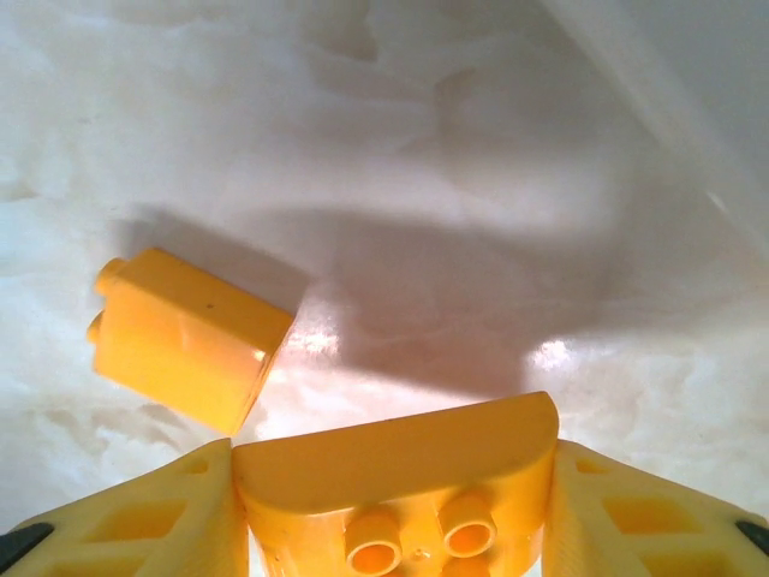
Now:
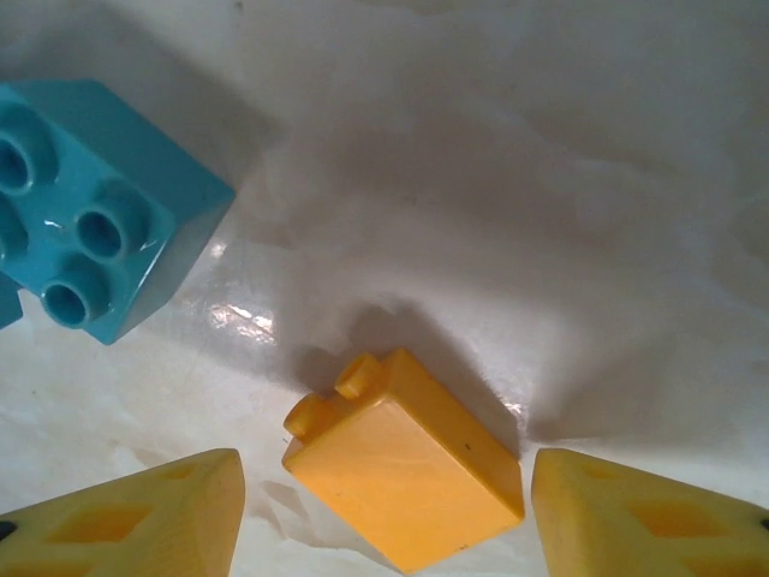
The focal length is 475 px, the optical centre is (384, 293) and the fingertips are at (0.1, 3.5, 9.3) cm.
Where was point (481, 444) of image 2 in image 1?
[224, 300]
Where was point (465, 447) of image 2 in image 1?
[207, 307]
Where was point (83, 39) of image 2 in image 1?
out of view
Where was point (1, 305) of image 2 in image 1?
out of view
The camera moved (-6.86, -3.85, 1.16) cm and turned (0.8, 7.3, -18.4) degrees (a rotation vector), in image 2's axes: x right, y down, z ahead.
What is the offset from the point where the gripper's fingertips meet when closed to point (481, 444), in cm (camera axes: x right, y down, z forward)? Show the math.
Same point in image 1: (224, 300)
Lens distortion: small
Corrected for the turn = (224, 300) rotated by (-0.8, -7.3, 18.4) degrees = (160, 244)
Disparity in x = 160 - 481 = -321 px
Pixels from centre = 160 - 384 = -224 px
Depth = (focal length · move right - pixels from centre · move ahead) / disparity = (475 · (-6.86) - (-224) · 1.16) / (-321) = (-3258.5 - (-259.84)) / (-321) = -2998.66 / (-321) = 9.3 cm
Right of the camera = (x - centre x) · depth / focal length = (481 - 384) · 9.3 / 475 = 1.9 cm
Down from the camera = (y - centre y) · depth / focal length = (444 - 293) · 9.3 / 475 = 3.0 cm
Offset = (right, down, depth) - fingertips = (1.9, 3.0, 9.3) - (0.1, 3.5, 9.3) = (1.8, -0.5, 0.0) cm
Between the fingers? yes
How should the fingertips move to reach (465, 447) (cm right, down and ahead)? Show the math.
Same point in image 1: (207, 307)
Lens distortion: small
Corrected for the turn = (207, 307) rotated by (-0.8, -7.3, 18.4) degrees = (139, 245)
Disparity in x = 139 - 465 = -326 px
Pixels from centre = 139 - 384 = -245 px
Depth = (focal length · move right - pixels from centre · move ahead) / disparity = (475 · (-6.86) - (-245) · 1.16) / (-326) = (-3258.5 - (-284.2)) / (-326) = -2974.3 / (-326) = 9.1 cm
Right of the camera = (x - centre x) · depth / focal length = (465 - 384) · 9.1 / 475 = 1.6 cm
Down from the camera = (y - centre y) · depth / focal length = (447 - 293) · 9.1 / 475 = 3.0 cm
Offset = (right, down, depth) - fingertips = (1.6, 3.0, 9.1) - (0.1, 3.5, 9.3) = (1.5, -0.5, -0.2) cm
Between the fingers? yes
